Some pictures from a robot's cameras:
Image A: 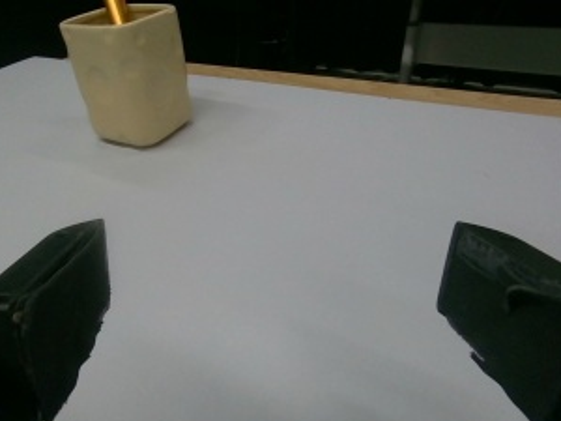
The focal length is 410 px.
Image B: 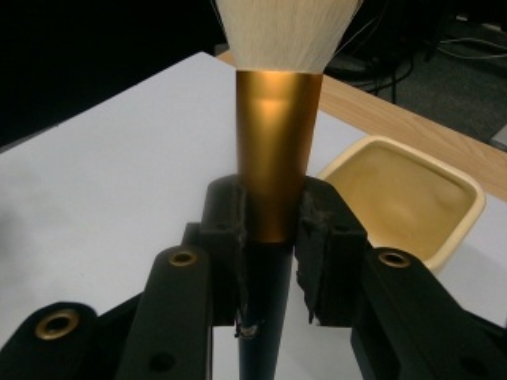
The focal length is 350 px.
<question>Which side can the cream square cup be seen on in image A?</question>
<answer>left</answer>
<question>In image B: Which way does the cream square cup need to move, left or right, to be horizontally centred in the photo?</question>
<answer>left</answer>
